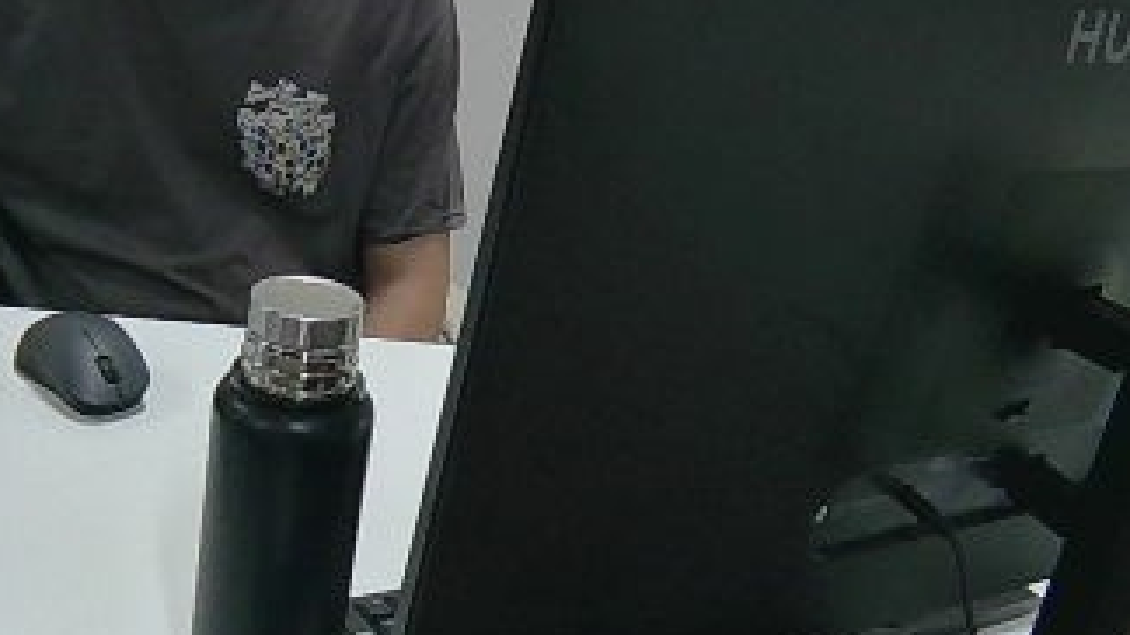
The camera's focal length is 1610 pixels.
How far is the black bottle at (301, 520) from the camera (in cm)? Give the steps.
True span ≈ 6.7 cm
Endpoints: (205, 510), (357, 527)
Span in the image = sqrt((357 - 205)^2 + (527 - 510)^2) = 153 px
Distance = focal length * true span / span in the image = 1610 * 6.7 / 153 = 70.5 cm
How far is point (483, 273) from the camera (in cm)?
49.0
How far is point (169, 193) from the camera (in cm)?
135.8
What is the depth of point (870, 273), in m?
0.568
